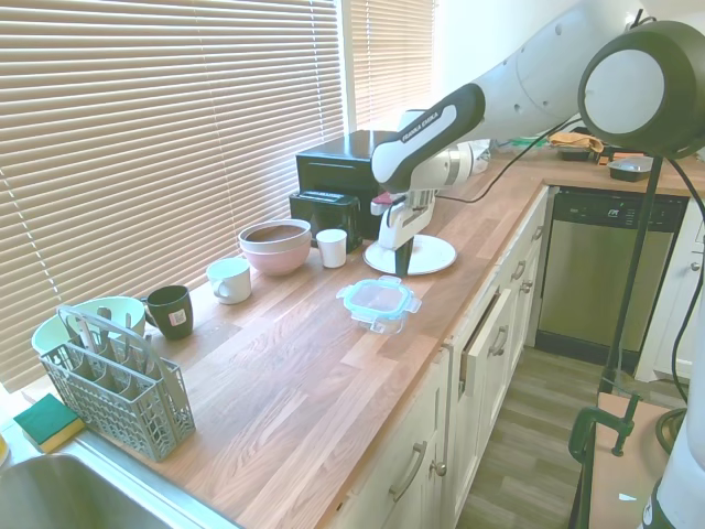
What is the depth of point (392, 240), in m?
0.82
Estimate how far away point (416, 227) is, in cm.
91.2
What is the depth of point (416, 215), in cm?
89.9
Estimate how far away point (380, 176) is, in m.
0.72
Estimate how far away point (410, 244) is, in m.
0.93
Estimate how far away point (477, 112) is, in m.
0.55
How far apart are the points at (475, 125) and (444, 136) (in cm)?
4.6
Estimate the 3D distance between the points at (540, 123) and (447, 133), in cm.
11.5
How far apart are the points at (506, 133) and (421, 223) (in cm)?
37.3
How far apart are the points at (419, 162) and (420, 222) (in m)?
0.28
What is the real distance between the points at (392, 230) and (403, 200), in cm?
7.0
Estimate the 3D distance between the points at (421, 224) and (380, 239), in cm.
13.7
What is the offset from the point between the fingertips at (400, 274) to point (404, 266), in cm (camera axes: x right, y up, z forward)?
0.7, 2.0, -2.7
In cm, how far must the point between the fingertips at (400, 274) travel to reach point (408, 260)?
3.9
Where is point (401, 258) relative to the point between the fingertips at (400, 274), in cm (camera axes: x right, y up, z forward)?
-0.1, 3.6, -3.5
